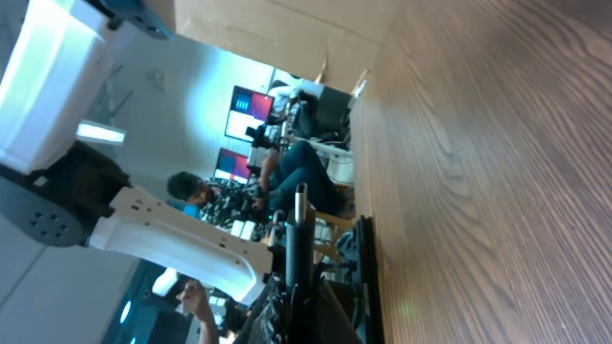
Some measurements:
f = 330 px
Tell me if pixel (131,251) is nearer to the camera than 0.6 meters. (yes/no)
yes

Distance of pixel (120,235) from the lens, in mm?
348 millimeters

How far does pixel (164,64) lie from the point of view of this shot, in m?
3.806 meters

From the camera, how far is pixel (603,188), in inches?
8.1 inches

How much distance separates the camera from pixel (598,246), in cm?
19.9 centimeters

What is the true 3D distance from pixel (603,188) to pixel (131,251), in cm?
41.7 centimeters

